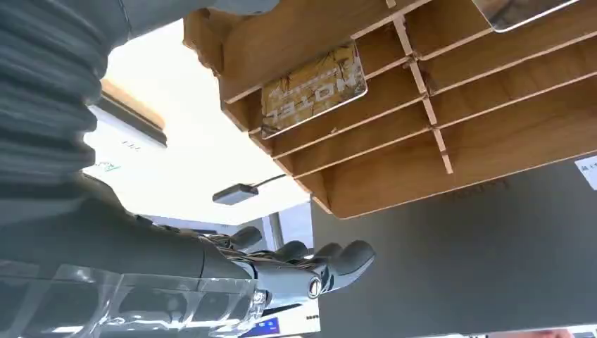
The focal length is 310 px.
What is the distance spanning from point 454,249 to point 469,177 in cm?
10.3

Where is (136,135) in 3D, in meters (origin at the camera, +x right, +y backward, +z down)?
(-0.157, -0.292, -0.035)

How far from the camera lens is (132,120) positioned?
28.7cm

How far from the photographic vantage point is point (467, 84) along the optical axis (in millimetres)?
183

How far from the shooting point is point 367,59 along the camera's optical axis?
6.51 inches

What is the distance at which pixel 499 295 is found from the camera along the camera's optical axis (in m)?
0.26

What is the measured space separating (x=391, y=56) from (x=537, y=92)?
0.276ft

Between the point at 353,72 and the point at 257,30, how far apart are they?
0.08m

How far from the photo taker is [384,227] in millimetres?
326

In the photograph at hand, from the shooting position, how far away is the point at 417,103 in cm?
19.6

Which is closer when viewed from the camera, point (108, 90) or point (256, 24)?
point (256, 24)

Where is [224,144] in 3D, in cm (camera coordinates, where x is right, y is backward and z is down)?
(-9.6, -39.3, -3.5)

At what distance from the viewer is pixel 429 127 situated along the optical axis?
0.19 m

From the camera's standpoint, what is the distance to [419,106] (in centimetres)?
19.4

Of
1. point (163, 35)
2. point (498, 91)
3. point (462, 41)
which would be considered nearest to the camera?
point (462, 41)

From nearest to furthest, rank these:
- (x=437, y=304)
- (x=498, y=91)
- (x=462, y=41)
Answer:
(x=462, y=41)
(x=498, y=91)
(x=437, y=304)

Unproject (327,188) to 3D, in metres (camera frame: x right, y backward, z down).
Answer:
(0.025, -0.265, 0.015)

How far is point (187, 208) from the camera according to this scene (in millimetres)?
608

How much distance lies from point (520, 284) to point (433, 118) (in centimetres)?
17.9

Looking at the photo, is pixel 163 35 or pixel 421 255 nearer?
pixel 163 35

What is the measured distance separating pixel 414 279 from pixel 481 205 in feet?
0.32

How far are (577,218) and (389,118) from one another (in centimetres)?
19.4

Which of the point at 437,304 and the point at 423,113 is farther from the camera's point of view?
the point at 437,304
